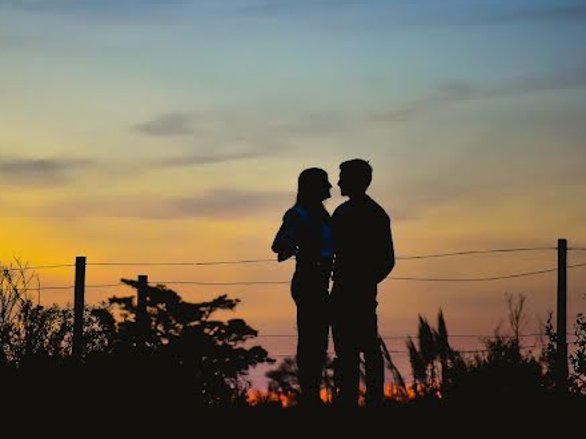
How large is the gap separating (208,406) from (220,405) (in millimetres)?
528

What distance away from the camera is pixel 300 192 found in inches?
426

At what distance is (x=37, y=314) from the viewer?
35.3ft

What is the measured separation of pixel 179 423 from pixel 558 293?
11.2 meters

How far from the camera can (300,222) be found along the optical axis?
34.8 feet

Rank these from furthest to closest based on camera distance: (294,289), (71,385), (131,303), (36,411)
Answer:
(131,303) → (294,289) → (71,385) → (36,411)

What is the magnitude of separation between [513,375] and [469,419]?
12.0ft

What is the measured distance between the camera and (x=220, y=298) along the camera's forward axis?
850 inches

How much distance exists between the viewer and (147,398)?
9.31m

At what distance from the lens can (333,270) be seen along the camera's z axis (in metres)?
10.9

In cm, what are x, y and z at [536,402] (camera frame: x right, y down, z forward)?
(230, 174, 1127)

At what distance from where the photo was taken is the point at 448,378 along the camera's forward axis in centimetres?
1362

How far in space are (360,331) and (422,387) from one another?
9.23 ft

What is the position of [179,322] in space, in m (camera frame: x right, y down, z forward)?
(-2.11, 1.91, 21.36)

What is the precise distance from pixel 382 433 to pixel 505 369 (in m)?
4.84

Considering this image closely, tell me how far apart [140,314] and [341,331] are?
884cm

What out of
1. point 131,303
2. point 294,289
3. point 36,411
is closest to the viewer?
point 36,411

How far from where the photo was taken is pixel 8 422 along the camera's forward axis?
22.8ft

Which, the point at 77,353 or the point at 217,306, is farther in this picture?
the point at 217,306

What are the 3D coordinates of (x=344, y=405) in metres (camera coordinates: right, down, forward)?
(0.48, 1.75, 11.04)

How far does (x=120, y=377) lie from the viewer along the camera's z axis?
9.98 meters

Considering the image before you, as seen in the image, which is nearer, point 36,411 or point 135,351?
point 36,411

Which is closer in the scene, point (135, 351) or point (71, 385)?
point (71, 385)
